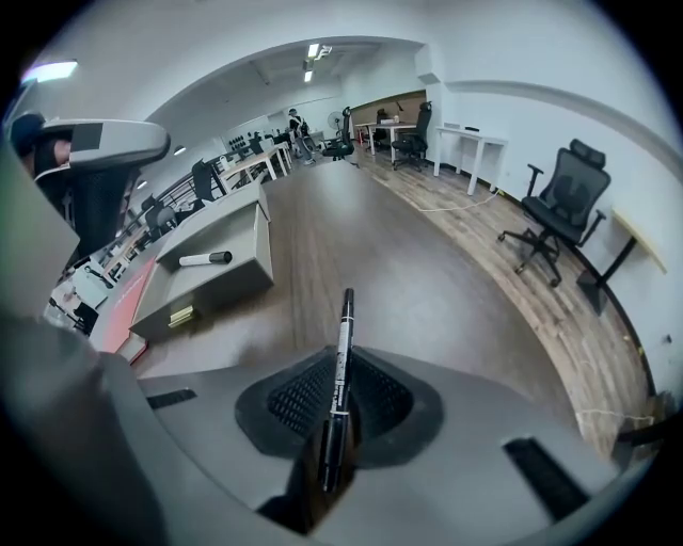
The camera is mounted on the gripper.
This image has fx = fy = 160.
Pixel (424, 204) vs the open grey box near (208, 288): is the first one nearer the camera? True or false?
false
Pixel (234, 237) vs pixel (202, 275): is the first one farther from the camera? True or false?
true
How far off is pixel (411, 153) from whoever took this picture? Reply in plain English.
222 centimetres.
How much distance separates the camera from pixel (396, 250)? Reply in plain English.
It's 18 centimetres away.
